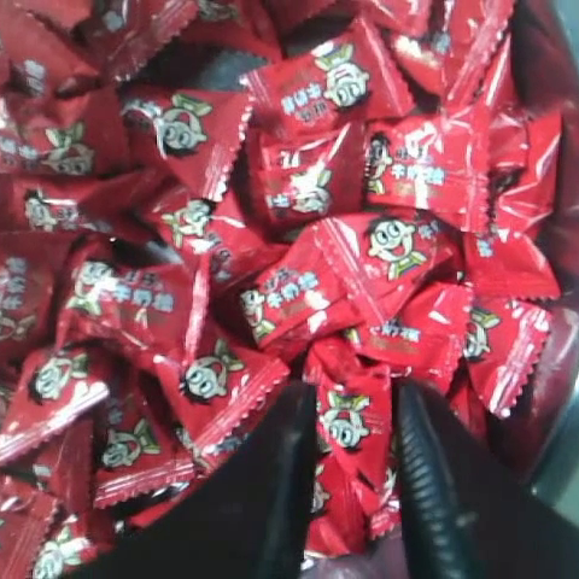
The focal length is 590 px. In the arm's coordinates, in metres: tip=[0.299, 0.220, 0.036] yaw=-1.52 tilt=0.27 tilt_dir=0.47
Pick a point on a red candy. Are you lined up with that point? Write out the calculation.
Red candy: at (348, 81)
Spot straight below the gripper: (369, 381)
Gap right in the image ≈ -0.008 m
Gap up in the image ≈ 0.074 m
Image right, in the arm's axes = (cos(yaw), sin(yaw)) = (cos(-1.52), sin(-1.52)) = (0.051, -0.999)
Image up, in the arm's axes = (-sin(yaw), cos(yaw)) = (0.999, 0.051)
Move = gap right × image right + gap up × image up = -0.008 × (0.051, -0.999) + 0.074 × (0.999, 0.051) = (0.074, 0.012) m
Target = tip + move = (0.299, 0.220) + (0.074, 0.012) = (0.373, 0.232) m
Distance to move = √(0.074² + 0.012²) = 0.075 m
Lined up (within 0.02 m)? 0.075 ≥ 0.02, so no
